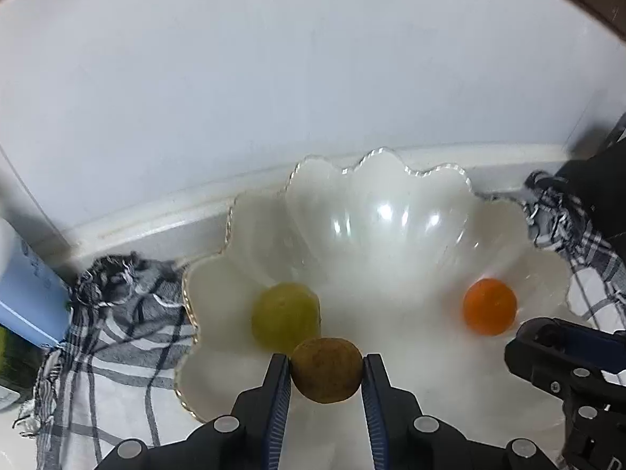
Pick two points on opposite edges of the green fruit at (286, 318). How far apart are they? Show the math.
Actual size: about 4.4 cm
Opposite edges: (251, 318), (319, 318)
Apparent size = 319 - 251 = 68 px
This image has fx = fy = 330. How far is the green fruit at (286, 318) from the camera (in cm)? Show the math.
Distance from the camera = focal length * actual size / apparent size = 330 * 4.4 / 68 = 21.4 cm
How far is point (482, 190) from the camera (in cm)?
33.7
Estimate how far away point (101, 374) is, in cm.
20.6
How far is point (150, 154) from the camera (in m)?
0.188
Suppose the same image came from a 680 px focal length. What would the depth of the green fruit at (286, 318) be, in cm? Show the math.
Distance from the camera = focal length * actual size / apparent size = 680 * 4.4 / 68 = 44.0 cm
